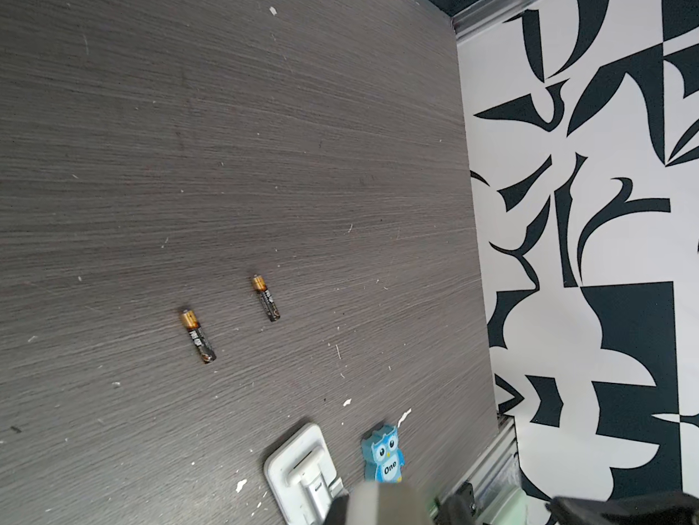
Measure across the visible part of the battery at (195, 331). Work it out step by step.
Physical size ~ 4.4 cm
Edges: (184, 309), (211, 361)
Size in pixels = sqrt((211 - 184)**2 + (361 - 309)**2) = 59 px
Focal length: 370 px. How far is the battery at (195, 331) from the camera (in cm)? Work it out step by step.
Depth = focal length * physical size / size in pixels = 370 * 4.4 / 59 = 27.6 cm
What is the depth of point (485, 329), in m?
0.718
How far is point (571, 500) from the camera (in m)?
0.126
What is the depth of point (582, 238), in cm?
64.9
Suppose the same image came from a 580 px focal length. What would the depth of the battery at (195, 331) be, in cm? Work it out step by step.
Depth = focal length * physical size / size in pixels = 580 * 4.4 / 59 = 43.3 cm
